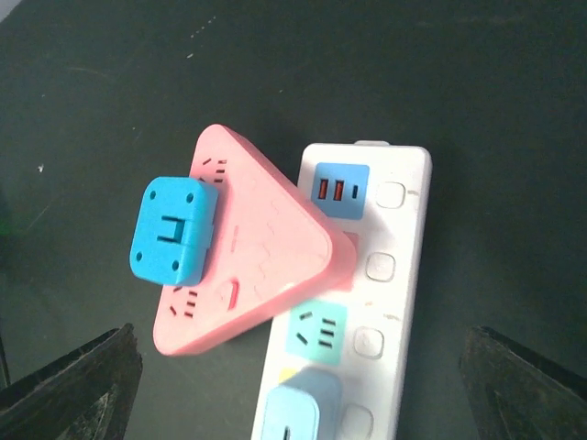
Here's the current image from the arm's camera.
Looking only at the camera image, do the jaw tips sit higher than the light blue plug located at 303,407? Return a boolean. true
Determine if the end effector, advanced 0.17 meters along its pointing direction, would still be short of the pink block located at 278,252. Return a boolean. false
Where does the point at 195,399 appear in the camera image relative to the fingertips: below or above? below
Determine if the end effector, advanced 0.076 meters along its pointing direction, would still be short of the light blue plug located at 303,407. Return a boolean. false
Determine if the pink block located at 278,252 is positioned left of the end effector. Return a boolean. true
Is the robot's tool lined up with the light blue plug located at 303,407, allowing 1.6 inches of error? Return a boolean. false
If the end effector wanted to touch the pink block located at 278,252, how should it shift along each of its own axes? left by 0.011 meters, down by 0.026 meters, forward by 0.091 meters
